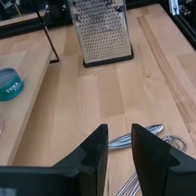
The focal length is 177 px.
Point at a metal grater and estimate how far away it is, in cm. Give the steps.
Location: (100, 30)
Opposite edges: (77, 33), (126, 25)
Size in pixels = √((126 - 77)² + (33 - 25)²) = 50 px
True size ≈ 10.7 cm
Depth = focal length × true size / size in pixels = 177 × 10.7 / 50 = 37.9 cm
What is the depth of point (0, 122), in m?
0.30
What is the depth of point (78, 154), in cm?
6.7
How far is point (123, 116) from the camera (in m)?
0.33
